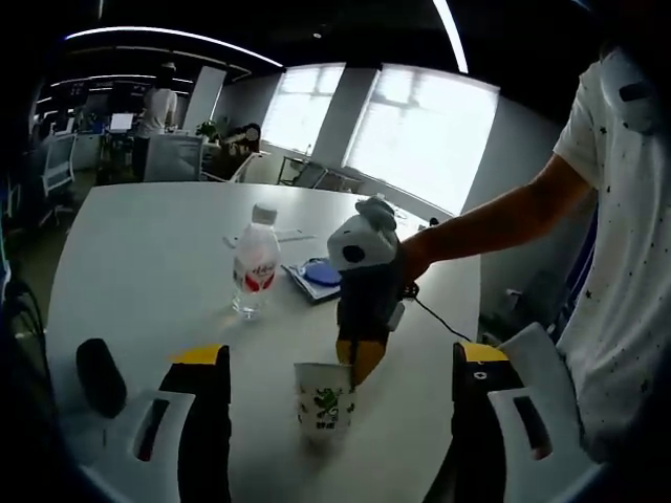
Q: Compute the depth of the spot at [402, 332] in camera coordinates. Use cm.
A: roughly 40.7cm
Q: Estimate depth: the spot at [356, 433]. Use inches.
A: roughly 7.7in
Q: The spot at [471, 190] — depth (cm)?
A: roughly 206.7cm
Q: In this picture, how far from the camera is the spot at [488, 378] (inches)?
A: roughly 2.7in
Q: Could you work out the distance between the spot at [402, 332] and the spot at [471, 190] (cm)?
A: roughly 226.9cm
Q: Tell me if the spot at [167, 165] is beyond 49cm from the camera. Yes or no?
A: yes
